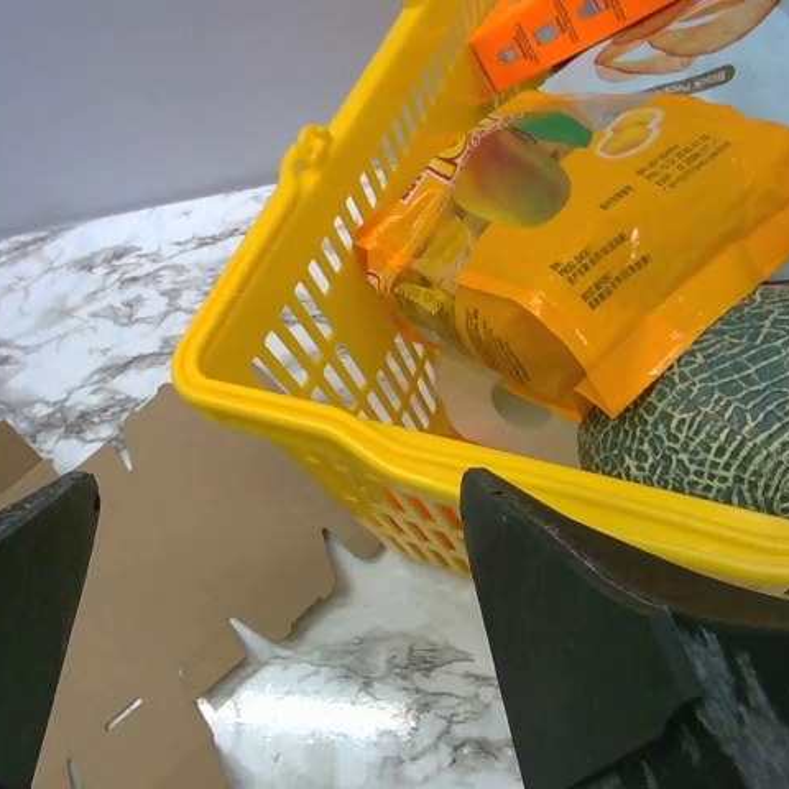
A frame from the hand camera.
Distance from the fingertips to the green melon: 15.8 centimetres.
